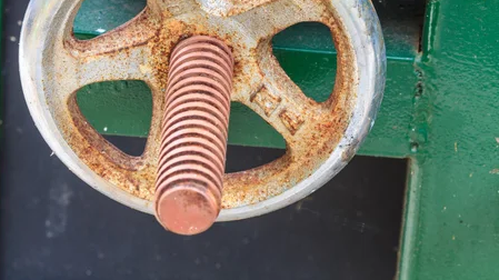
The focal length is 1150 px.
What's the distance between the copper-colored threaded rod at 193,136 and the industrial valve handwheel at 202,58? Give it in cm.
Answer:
The distance is about 4.8 cm.
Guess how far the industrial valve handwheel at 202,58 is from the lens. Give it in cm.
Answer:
Roughly 63.5 cm from the viewpoint.
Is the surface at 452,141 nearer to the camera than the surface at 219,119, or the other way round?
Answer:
It looks like the surface at 219,119 is nearer.
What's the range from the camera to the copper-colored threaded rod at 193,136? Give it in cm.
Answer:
Its depth is about 61.2 cm.
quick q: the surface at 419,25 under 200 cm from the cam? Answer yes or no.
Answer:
Yes
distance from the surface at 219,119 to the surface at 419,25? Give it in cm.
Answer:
It comes to 21.0 cm.
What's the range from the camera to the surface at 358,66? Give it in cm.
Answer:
It's 63.7 cm away.
